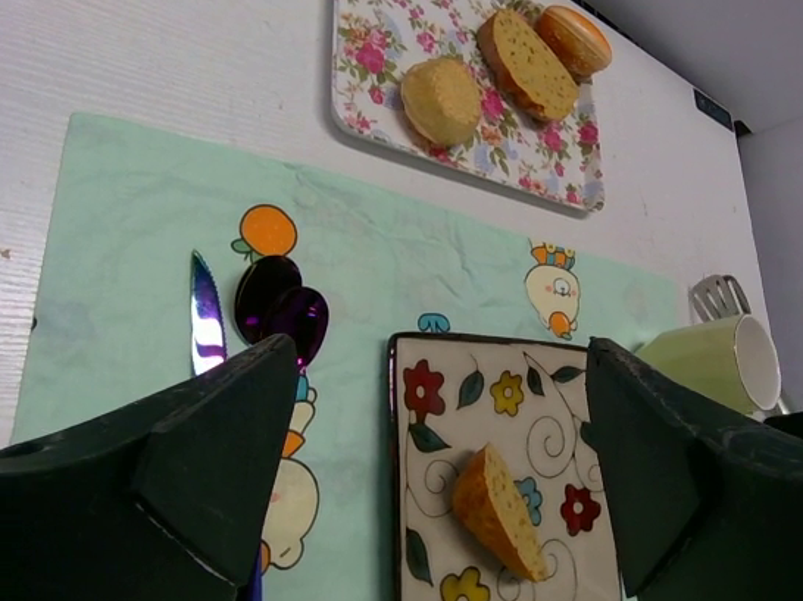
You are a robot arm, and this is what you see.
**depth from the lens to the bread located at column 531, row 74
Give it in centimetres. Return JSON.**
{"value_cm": 51.8}

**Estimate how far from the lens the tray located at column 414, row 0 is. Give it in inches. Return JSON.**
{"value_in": 18.8}

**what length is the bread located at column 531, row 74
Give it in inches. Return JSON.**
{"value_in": 4.3}

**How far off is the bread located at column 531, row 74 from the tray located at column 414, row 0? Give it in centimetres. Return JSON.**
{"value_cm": 12.0}

